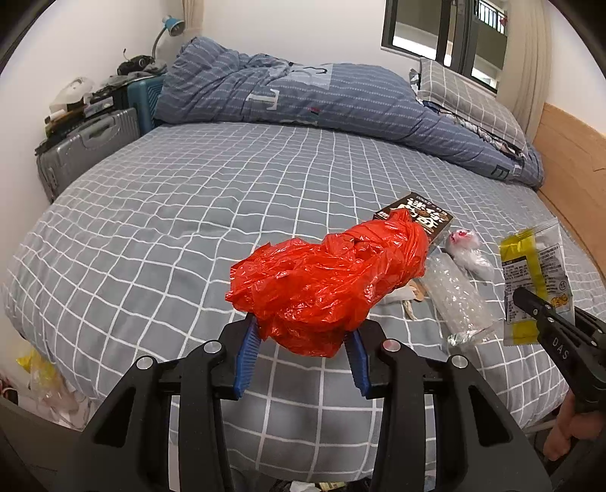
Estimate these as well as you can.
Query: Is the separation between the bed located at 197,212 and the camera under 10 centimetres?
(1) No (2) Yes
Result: 1
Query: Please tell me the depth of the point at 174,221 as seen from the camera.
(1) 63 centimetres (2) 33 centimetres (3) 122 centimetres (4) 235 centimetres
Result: 2
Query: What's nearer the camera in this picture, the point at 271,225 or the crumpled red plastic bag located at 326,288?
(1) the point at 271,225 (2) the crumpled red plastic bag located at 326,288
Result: 2
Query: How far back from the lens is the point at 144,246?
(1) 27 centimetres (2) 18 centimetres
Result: 1
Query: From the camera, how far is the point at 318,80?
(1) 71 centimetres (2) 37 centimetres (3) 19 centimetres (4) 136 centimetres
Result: 1
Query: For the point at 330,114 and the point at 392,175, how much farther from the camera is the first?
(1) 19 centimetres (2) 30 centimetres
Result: 1
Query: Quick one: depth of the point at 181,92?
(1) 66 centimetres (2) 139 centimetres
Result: 1
